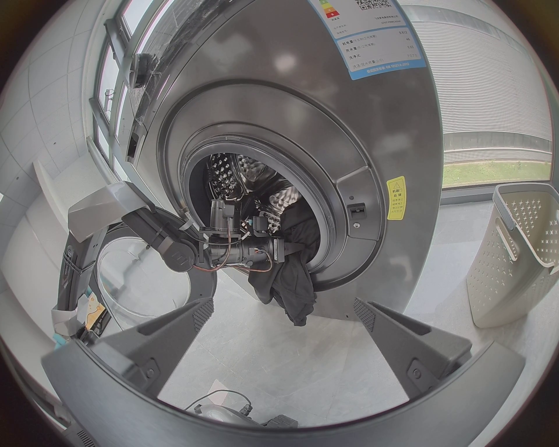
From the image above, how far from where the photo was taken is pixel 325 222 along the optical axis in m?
0.202

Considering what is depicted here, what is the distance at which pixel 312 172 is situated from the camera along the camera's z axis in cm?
16.5

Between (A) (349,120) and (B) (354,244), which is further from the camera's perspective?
(B) (354,244)

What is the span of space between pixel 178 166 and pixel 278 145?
0.208 m

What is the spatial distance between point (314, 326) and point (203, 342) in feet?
1.855

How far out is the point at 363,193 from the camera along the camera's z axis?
0.502 feet

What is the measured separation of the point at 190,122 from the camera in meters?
0.166

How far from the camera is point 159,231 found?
0.202 m

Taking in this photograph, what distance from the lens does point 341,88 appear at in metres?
0.092

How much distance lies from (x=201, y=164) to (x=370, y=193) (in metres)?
0.262

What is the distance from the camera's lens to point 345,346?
0.378 m

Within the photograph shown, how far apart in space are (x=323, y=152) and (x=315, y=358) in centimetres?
57.6

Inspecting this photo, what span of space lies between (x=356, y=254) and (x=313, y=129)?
7.43 inches

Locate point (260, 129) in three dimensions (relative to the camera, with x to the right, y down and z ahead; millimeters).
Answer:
(-22, -103, 150)

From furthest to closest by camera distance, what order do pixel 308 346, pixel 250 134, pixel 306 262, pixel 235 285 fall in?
1. pixel 235 285
2. pixel 308 346
3. pixel 306 262
4. pixel 250 134

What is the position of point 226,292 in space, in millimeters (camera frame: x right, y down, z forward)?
(-313, 406, 807)

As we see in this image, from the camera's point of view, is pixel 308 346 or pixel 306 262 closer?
pixel 306 262

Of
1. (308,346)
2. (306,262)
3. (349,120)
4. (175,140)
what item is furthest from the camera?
(308,346)

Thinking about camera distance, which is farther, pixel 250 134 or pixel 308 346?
pixel 308 346

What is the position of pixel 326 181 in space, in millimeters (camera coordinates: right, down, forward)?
(53, -48, 165)

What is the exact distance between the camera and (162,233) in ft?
0.670

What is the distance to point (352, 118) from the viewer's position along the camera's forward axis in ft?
0.348

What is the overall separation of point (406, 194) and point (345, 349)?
1.647ft
